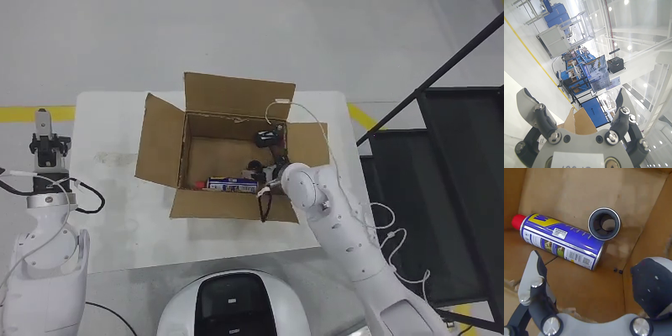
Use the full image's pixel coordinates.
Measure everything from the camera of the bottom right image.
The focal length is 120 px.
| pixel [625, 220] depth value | 23.3 cm |
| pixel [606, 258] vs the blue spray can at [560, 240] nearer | The blue spray can at [560, 240] |
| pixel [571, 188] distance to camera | 24.7 cm |
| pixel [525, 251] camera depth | 22.8 cm |
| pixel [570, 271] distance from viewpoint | 21.7 cm |
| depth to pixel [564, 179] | 24.5 cm |
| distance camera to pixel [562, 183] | 24.8 cm |
